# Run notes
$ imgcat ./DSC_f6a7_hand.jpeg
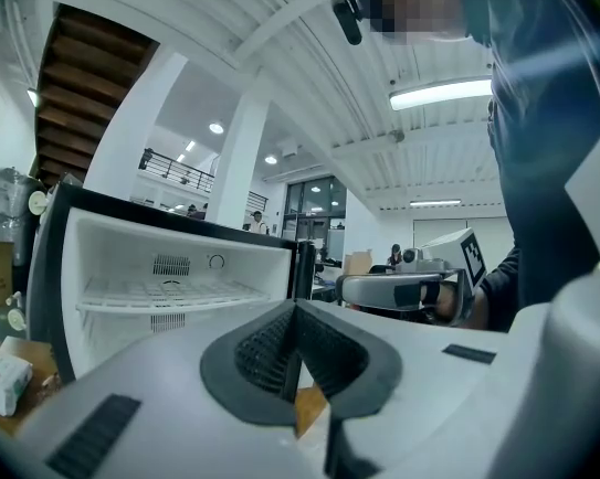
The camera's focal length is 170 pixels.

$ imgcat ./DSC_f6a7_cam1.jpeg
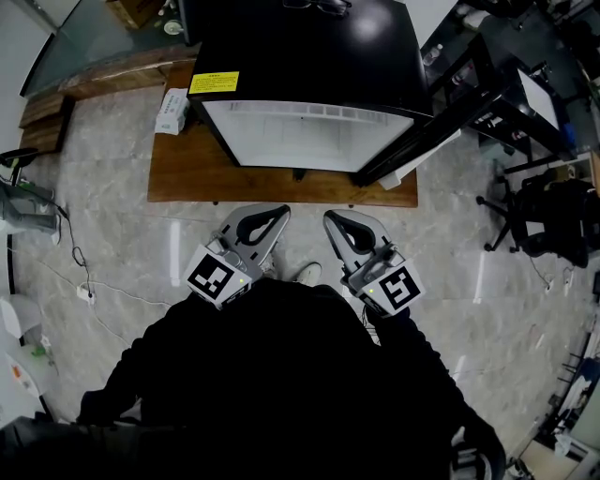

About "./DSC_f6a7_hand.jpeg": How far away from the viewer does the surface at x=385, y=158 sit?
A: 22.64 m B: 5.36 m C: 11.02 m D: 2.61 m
D
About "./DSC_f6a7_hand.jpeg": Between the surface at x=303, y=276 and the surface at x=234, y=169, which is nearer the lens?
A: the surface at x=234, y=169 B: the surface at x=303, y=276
B
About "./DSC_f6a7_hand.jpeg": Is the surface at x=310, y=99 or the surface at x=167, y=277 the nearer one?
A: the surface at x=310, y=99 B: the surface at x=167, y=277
B
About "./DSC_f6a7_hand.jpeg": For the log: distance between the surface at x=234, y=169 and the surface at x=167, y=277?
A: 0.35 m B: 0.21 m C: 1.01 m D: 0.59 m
C
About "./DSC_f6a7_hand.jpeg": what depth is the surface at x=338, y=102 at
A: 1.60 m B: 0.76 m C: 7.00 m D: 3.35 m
A
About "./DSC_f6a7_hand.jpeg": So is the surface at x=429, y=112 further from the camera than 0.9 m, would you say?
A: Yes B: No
A
